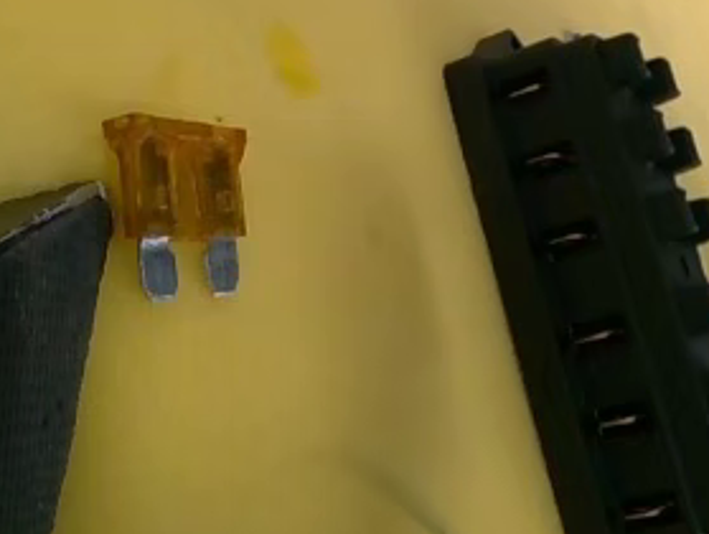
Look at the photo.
point (631, 49) z distance from camera - 17.7cm
farther of point (400, 1) and point (36, 255) - point (400, 1)
lens-to-point (590, 280) distance - 17.3cm
point (204, 222) vs point (451, 286) nearer - point (204, 222)
point (204, 222) distance from point (631, 49) - 10.1cm
point (537, 97) observed depth - 17.9cm
